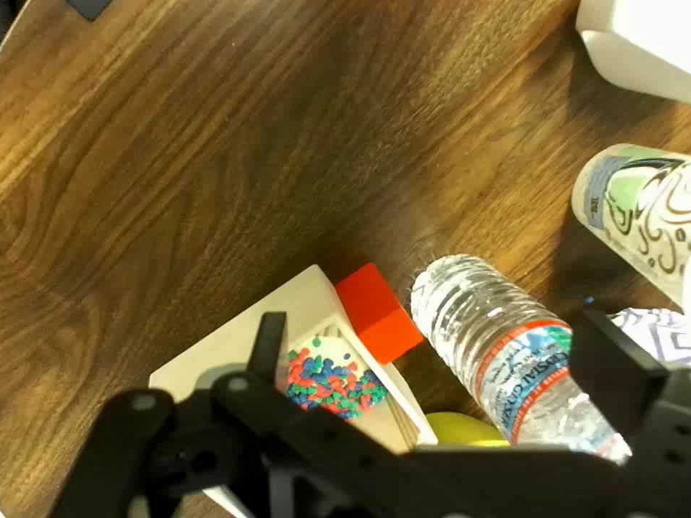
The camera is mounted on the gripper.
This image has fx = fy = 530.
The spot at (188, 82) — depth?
272 mm

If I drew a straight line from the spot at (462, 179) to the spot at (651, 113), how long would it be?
133 mm

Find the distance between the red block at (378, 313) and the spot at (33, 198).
197 mm

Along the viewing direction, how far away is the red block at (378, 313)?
301 mm

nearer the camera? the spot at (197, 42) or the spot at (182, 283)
The spot at (197, 42)

